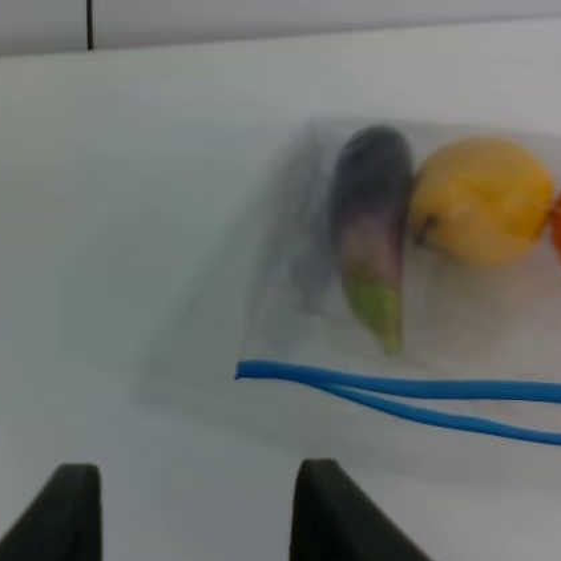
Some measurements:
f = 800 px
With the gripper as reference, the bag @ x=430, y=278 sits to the right.
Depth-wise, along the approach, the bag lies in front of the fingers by 28 cm.
